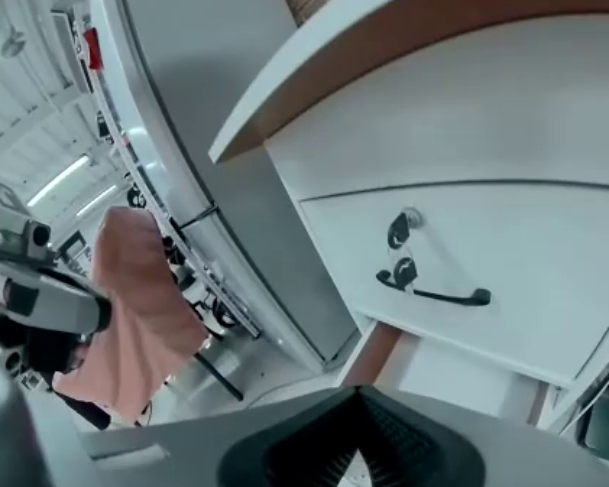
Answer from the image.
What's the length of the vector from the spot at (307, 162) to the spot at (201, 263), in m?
0.972 m.
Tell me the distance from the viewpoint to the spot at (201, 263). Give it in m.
1.034 m.
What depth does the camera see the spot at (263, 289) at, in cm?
62.5 cm.
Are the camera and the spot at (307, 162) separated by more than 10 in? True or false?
False.
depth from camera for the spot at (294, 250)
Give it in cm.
67.5 cm.
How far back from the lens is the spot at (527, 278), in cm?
9.3 cm.
